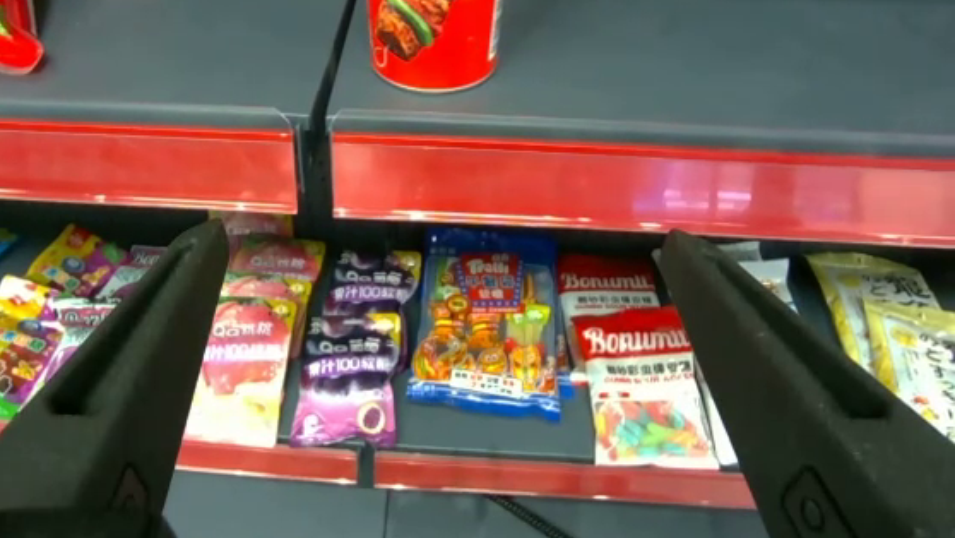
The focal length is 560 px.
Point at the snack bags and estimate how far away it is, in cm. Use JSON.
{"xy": [478, 324], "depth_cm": 62.3}
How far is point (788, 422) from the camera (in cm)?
8.5
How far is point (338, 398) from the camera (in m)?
0.59
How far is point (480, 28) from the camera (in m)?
0.25
